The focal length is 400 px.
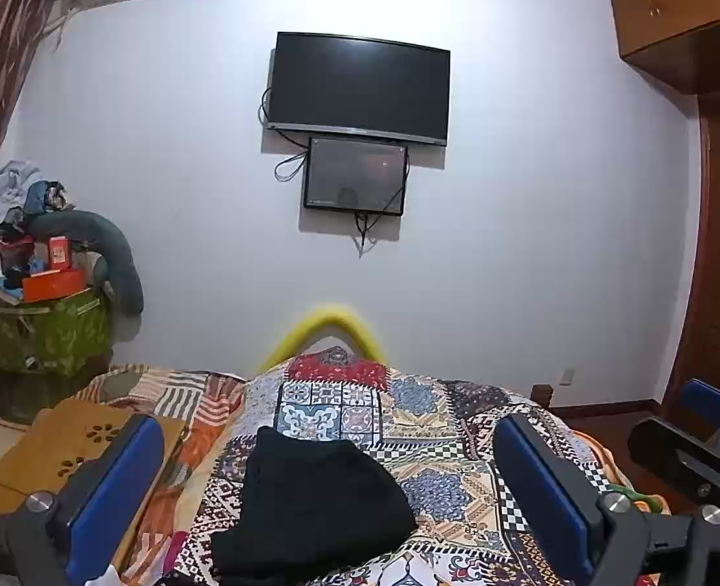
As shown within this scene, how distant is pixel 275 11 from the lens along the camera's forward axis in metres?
1.414

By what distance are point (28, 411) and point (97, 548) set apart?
1.846m

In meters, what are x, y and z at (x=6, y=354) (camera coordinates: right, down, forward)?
(-1.376, 0.232, 1.089)

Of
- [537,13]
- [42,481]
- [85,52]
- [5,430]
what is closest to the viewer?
[42,481]

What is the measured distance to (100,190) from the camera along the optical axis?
1.465 m

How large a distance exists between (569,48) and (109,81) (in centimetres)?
225.7

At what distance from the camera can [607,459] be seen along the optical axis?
2.115 ft

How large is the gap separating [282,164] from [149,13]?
1046 mm

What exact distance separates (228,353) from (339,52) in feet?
4.544

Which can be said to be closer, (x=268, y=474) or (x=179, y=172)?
(x=268, y=474)

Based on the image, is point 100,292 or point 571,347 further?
point 571,347

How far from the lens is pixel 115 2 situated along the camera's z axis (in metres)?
1.289

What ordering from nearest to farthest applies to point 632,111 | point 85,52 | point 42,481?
point 42,481
point 85,52
point 632,111

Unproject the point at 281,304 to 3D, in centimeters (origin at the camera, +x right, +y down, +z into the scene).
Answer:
(-33.1, 4.7, 167.5)

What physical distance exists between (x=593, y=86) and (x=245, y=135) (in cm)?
175.9

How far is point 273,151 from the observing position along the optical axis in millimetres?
1547

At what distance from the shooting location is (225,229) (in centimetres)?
158.3

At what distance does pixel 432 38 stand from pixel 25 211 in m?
1.945

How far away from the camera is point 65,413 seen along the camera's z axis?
696 millimetres

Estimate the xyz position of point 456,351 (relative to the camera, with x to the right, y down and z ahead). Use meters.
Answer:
(0.451, 0.270, 1.810)

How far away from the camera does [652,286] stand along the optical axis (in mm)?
1890

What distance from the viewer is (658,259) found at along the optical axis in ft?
6.103

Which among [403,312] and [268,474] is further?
[403,312]
